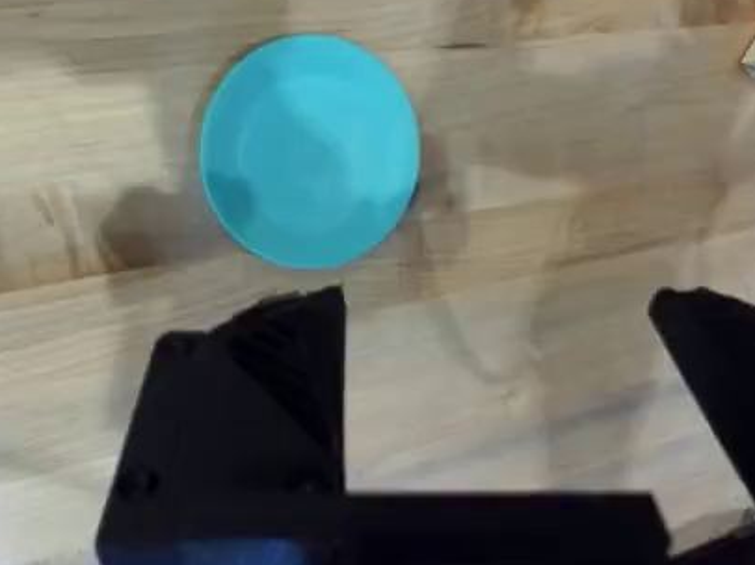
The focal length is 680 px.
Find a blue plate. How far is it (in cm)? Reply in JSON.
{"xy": [307, 149], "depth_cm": 33.9}
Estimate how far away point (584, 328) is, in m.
0.431
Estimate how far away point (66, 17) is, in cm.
29.3
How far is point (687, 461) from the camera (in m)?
0.490
